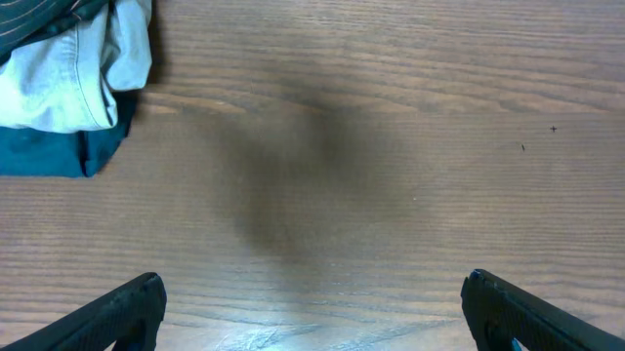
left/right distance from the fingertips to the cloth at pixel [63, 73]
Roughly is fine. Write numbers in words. Seven inches left.
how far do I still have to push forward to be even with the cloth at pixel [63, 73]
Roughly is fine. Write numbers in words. Six inches.
